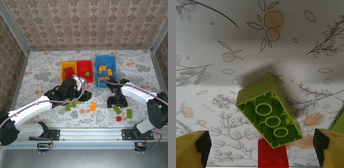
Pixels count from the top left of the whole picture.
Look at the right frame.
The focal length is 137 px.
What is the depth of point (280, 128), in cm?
11.8
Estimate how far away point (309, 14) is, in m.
0.090
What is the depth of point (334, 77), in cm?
11.6
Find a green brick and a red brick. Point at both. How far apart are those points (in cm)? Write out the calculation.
Green brick: pixel (269, 111), depth ≈ 10.7 cm
Red brick: pixel (272, 158), depth ≈ 14.1 cm
Difference across the image ≈ 5.5 cm
Depth difference = 14.1 − 10.7 = 3.4 cm
Total distance = √(difference across the image² + depth difference²) = √(5.5² + 3.4²) = 6.5 cm
